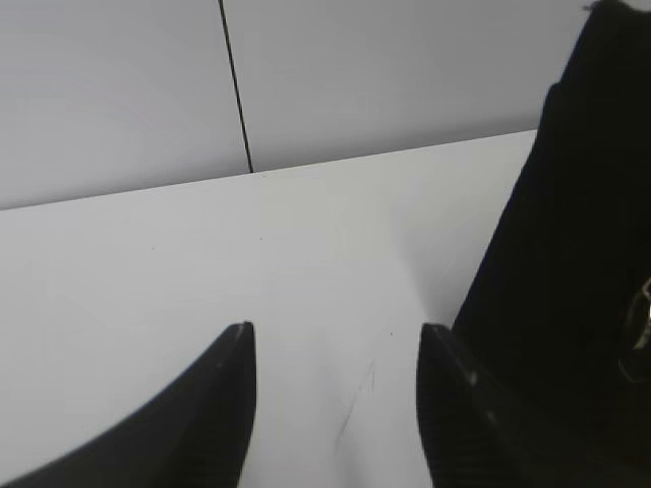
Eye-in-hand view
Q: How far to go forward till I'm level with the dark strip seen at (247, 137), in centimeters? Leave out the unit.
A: 39.0
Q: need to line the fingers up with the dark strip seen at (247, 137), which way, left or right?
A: left
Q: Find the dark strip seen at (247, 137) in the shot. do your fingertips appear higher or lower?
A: lower
